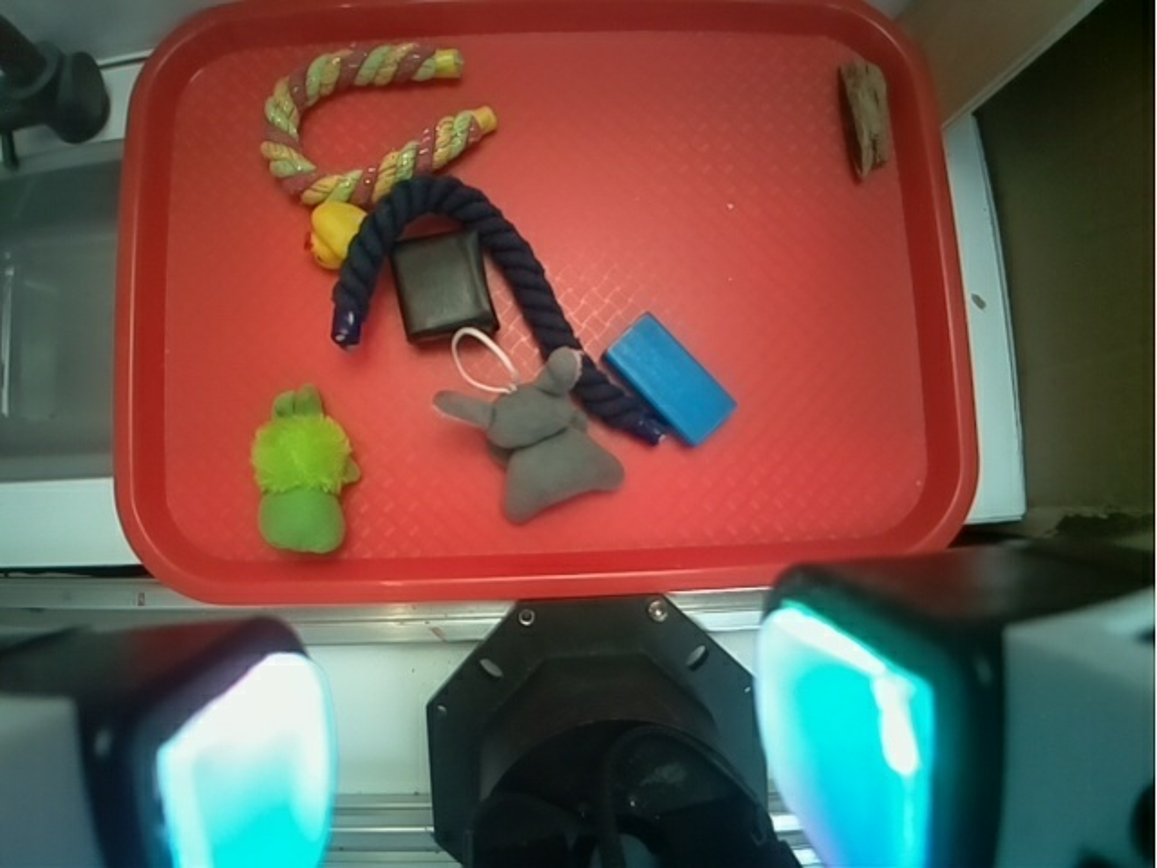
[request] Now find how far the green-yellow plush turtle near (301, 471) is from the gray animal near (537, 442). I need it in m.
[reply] 0.100 m.
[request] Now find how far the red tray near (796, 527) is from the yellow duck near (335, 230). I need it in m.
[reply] 0.254 m.
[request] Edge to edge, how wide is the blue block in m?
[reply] 0.030 m.
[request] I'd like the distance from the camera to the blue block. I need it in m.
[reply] 0.272 m.
